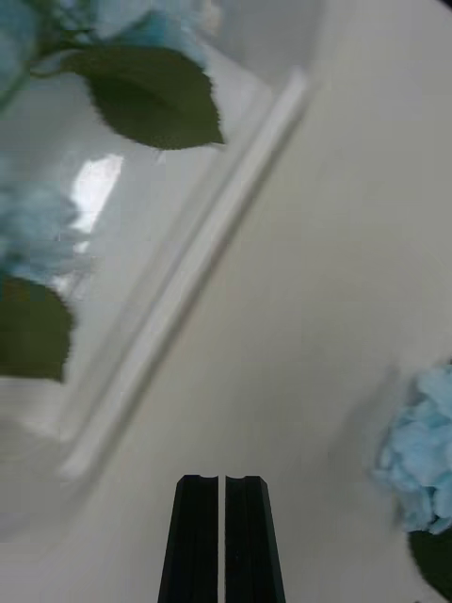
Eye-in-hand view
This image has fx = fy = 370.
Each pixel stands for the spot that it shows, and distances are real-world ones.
Between the spot at [337, 334] and the spot at [268, 245], the distance is 97 mm.
The depth of the spot at [21, 74] is 228 mm.
From where the picture was taken, the spot at [282, 480] is about 301 mm away.
